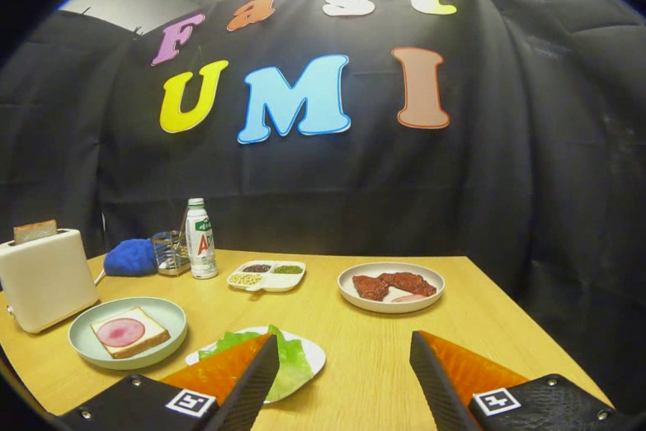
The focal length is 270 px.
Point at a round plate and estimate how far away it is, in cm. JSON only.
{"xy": [372, 268], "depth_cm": 53.6}
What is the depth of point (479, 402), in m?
0.064
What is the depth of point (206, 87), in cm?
72.1
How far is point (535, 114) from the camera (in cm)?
52.0
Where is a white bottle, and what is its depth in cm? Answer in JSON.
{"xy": [196, 219], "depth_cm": 51.5}
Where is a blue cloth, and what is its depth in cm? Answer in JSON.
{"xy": [130, 258], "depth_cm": 51.2}
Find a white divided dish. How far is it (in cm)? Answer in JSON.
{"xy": [273, 283], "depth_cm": 48.9}
